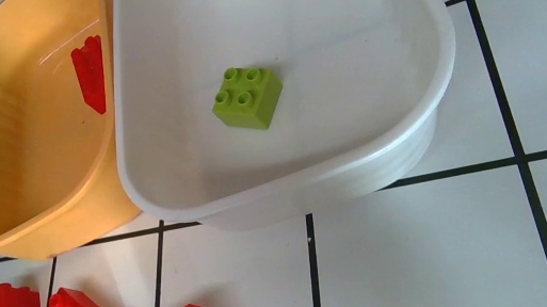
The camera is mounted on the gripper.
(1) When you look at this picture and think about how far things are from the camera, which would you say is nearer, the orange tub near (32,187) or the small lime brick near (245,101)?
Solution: the small lime brick
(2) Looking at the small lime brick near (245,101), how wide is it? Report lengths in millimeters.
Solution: 35mm
